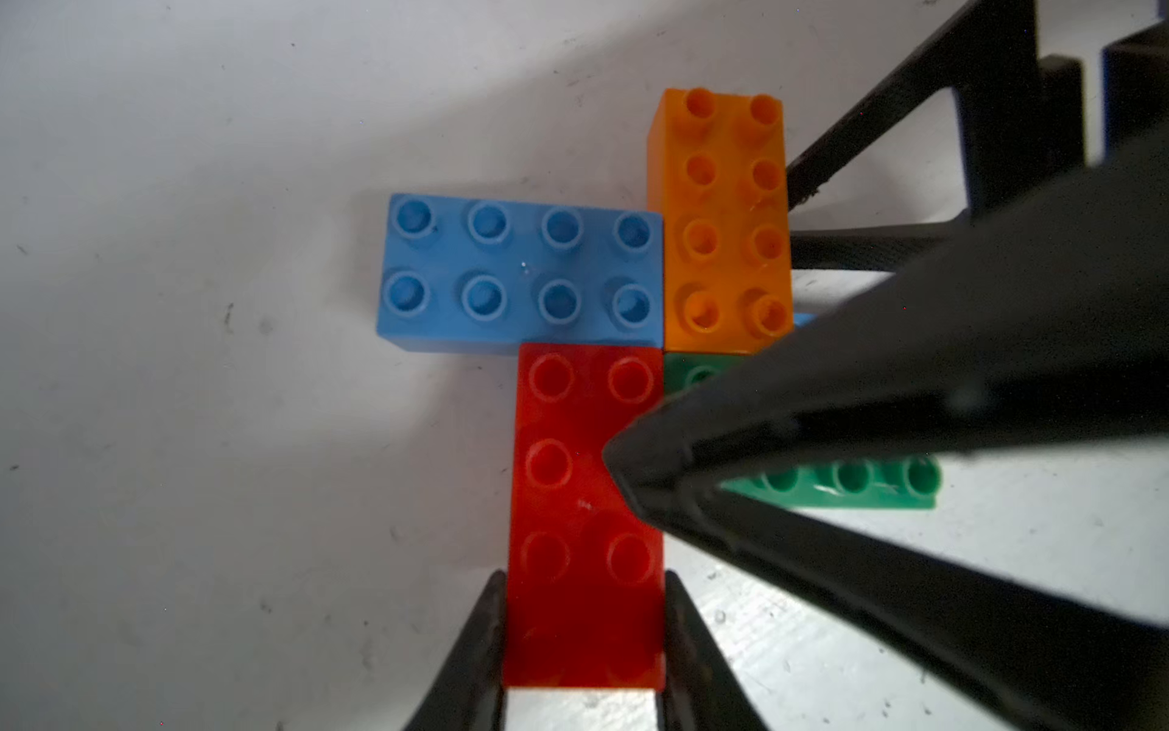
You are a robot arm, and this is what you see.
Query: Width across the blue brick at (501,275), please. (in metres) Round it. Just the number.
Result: 0.03
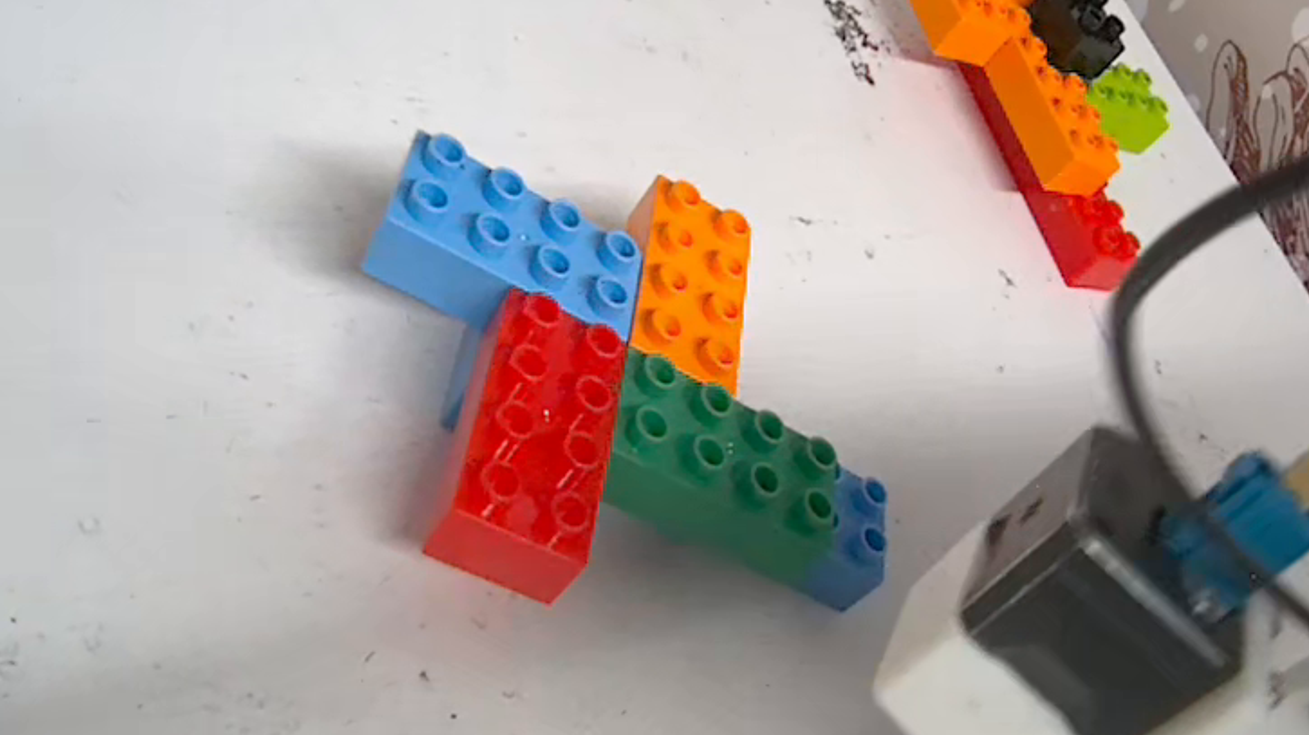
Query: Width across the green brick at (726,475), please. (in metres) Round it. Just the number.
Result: 0.04
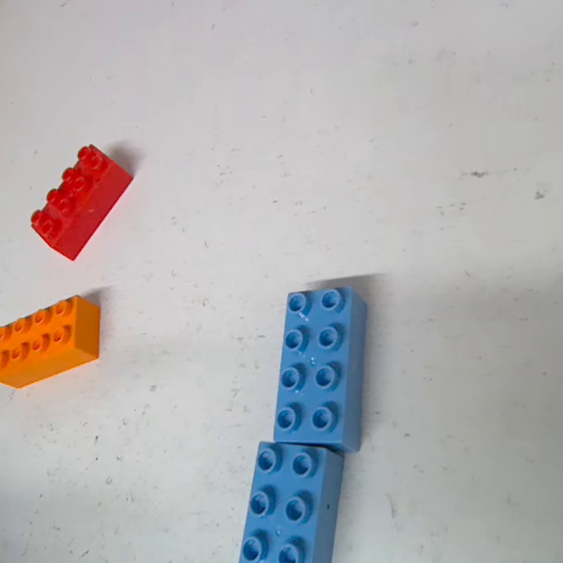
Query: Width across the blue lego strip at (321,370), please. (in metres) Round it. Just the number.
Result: 0.04
